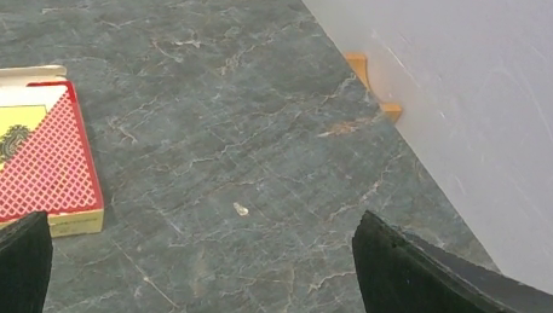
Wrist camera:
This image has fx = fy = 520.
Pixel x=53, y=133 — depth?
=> Roughly 25.7 centimeters.
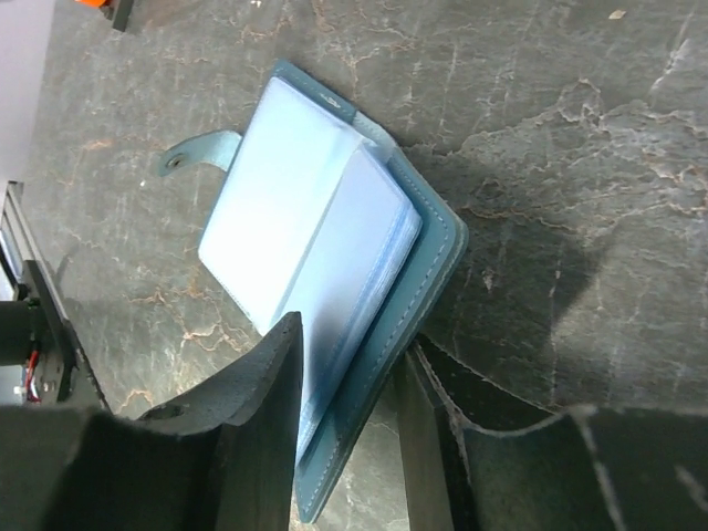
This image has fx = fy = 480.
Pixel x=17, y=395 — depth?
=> Roughly 55.0 centimeters.
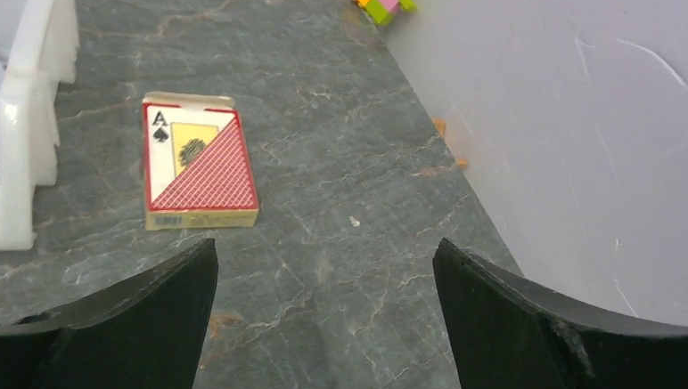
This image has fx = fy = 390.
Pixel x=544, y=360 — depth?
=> Roughly 7.4 centimeters.
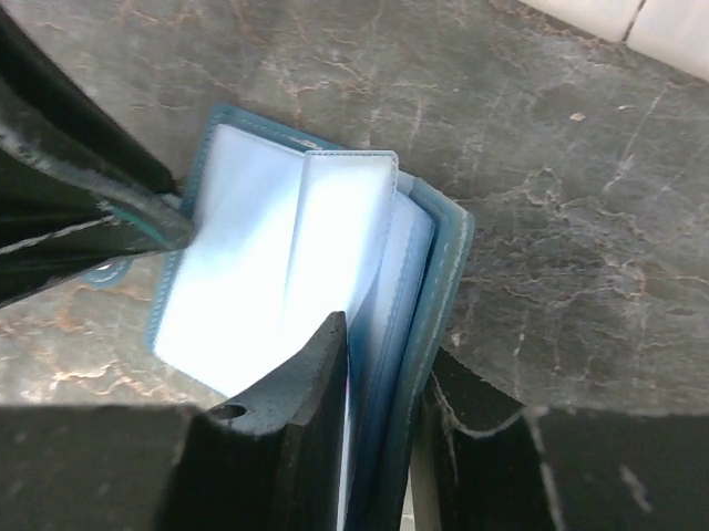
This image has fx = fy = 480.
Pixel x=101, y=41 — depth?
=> Roughly 20.7 centimeters.
